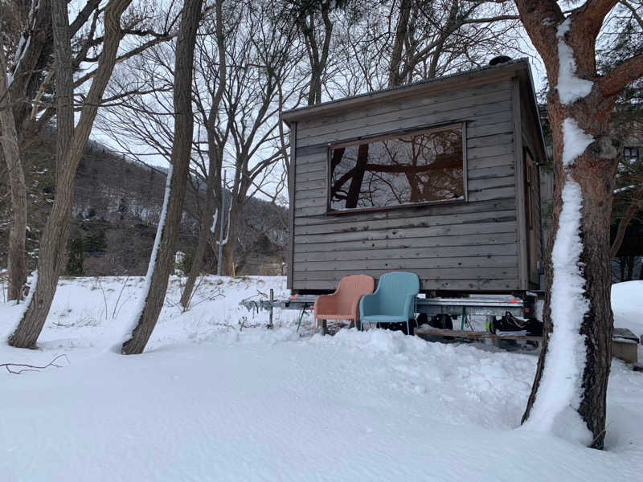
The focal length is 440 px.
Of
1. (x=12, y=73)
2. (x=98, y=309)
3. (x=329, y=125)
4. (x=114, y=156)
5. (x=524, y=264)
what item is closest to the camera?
(x=524, y=264)

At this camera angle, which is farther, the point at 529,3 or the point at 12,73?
the point at 12,73

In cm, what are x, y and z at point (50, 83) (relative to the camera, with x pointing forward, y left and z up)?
(870, 534, 311)

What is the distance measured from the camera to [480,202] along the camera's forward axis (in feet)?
16.3

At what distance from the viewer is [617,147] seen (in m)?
2.21

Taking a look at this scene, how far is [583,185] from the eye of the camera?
2234 mm

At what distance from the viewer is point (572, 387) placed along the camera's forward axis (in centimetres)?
207

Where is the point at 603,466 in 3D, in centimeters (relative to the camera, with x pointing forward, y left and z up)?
(171, -109, -87)

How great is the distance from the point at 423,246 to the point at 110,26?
4.02m

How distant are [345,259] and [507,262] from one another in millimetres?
1941

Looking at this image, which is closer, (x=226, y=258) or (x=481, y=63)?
(x=481, y=63)

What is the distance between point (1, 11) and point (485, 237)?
727 cm

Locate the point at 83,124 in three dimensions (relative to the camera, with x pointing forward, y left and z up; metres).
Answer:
(4.39, 2.37, 1.15)

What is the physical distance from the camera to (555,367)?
215 cm

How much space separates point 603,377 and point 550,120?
1.38 m

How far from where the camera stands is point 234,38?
11.8 metres

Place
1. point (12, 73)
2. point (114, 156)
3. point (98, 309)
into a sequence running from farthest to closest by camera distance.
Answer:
point (114, 156) > point (98, 309) > point (12, 73)

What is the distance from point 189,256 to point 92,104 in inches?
477

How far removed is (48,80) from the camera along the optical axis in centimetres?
821

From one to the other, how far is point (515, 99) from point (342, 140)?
83.8 inches

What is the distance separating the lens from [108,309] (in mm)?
9000

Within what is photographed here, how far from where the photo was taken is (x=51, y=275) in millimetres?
4230

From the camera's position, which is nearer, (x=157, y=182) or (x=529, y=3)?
(x=529, y=3)
